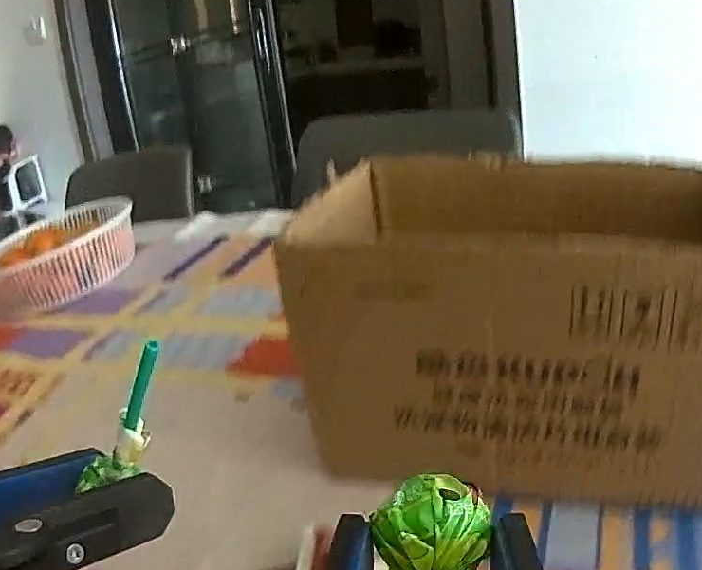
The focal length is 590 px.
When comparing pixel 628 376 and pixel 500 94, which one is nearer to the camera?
pixel 628 376

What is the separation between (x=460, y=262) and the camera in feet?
0.790

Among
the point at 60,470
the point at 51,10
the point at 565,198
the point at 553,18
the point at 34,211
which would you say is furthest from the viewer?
the point at 34,211

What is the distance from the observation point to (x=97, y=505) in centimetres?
12.3

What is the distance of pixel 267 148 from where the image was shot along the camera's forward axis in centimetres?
188.0

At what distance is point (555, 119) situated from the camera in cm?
136.9

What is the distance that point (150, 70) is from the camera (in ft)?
6.339

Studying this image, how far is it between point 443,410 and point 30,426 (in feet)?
1.240

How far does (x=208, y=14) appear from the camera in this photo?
174.6cm

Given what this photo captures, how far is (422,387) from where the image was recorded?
10.95 inches

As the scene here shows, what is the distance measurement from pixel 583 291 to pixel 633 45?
4.220ft

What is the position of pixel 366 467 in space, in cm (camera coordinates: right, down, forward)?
(0.8, 10.2, 31.9)

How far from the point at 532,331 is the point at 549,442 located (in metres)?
0.064

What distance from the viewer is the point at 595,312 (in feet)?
0.744

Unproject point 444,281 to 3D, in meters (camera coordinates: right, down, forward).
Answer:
(0.040, -0.002, 0.247)

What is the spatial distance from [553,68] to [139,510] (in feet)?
4.689

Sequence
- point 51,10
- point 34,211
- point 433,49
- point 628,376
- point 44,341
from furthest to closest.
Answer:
point 34,211
point 51,10
point 433,49
point 44,341
point 628,376

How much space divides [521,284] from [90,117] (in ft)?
7.055

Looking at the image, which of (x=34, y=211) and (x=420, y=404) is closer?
(x=420, y=404)

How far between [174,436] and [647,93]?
1329 millimetres

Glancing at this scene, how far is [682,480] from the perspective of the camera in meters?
0.247

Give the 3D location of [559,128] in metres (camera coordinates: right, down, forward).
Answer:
(0.508, -0.408, 1.374)
